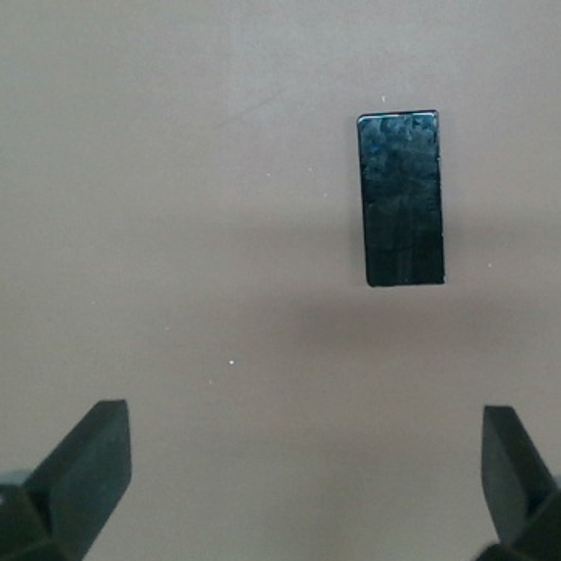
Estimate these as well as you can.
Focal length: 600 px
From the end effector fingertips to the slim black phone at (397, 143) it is 386 mm.
